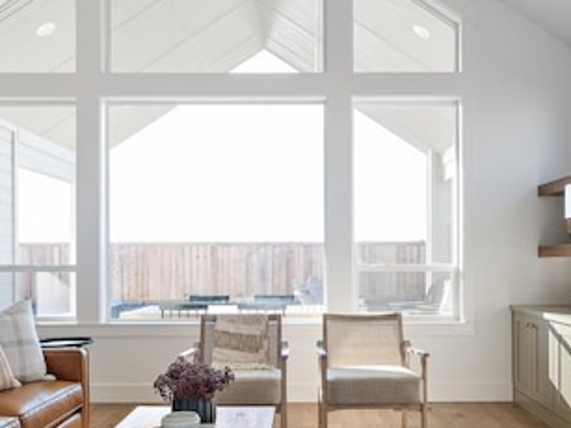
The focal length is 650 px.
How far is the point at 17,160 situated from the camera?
539 centimetres

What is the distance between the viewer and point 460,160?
5140 millimetres

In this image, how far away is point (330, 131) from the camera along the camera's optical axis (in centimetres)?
513

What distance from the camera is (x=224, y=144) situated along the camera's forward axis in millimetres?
5335

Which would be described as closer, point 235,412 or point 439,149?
point 235,412

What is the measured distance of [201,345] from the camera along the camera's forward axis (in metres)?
4.20

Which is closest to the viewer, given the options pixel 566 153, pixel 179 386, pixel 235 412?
pixel 179 386

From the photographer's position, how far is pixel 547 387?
413 cm

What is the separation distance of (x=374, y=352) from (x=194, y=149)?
7.39ft

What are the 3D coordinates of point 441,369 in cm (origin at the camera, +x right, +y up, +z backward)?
(122, -121, -492)

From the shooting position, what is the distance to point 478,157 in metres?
5.07

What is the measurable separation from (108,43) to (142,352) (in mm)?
2453

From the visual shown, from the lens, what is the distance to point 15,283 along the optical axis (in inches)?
207

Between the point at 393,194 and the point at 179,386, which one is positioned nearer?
the point at 179,386

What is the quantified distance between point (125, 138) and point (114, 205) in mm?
547

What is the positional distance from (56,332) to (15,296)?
0.48 meters

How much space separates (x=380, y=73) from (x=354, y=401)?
270 cm

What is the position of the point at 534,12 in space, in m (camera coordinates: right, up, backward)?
(1.90, 1.53, -5.02)

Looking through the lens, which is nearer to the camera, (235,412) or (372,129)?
(235,412)

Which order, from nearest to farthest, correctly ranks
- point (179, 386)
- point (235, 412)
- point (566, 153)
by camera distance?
1. point (179, 386)
2. point (235, 412)
3. point (566, 153)

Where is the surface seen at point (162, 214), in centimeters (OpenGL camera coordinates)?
(-98, -2, -529)

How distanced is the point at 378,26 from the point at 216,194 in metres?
1.84

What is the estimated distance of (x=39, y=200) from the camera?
5.32 metres
